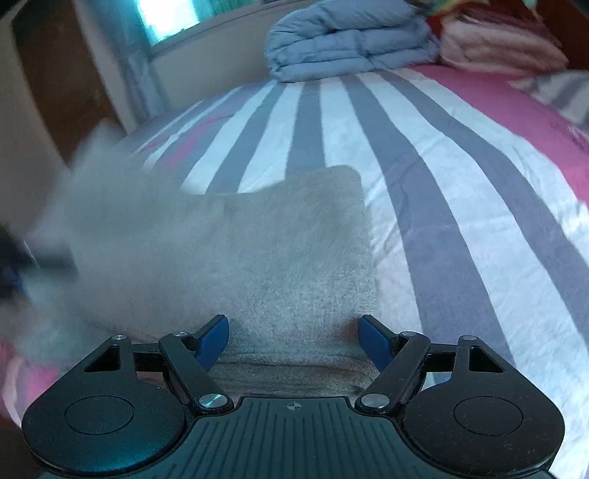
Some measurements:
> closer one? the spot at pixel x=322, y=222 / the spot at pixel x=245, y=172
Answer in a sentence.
The spot at pixel x=322, y=222 is nearer.
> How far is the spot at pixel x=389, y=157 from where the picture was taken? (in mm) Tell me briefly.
Roughly 271 millimetres.
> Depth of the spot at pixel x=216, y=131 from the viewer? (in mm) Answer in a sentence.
The spot at pixel x=216, y=131 sits about 536 millimetres away.
